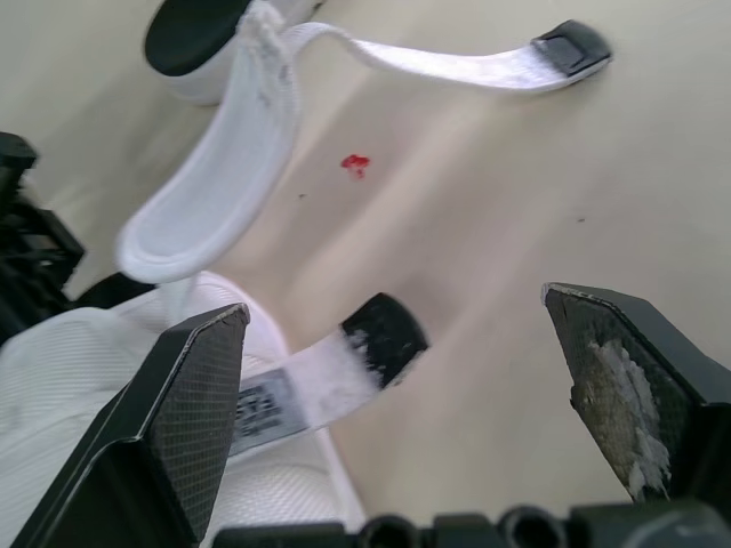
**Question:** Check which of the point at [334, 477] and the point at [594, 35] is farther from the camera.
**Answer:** The point at [594, 35]

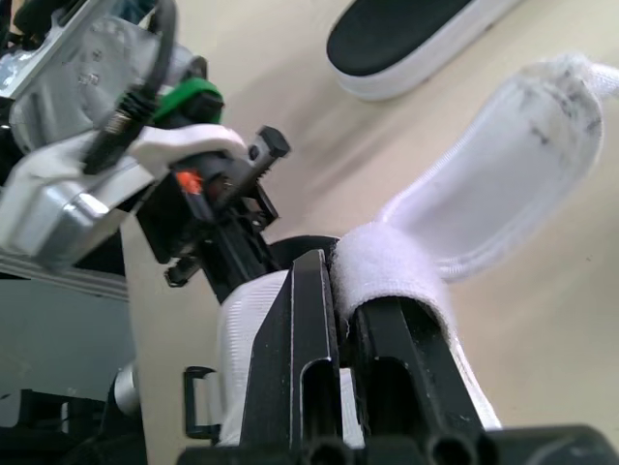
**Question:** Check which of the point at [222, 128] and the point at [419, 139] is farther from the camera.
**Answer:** The point at [419, 139]

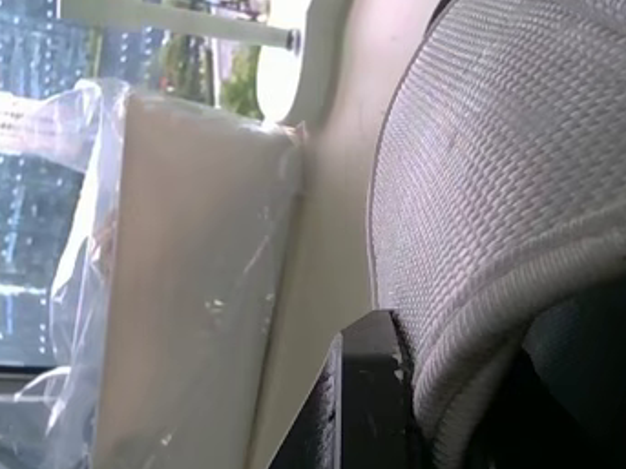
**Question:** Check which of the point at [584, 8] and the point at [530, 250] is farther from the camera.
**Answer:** The point at [584, 8]

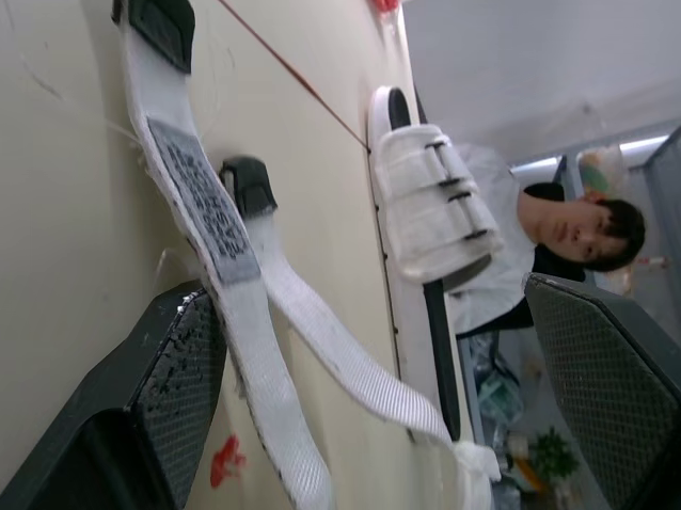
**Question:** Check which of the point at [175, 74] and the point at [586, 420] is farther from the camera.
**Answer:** The point at [175, 74]

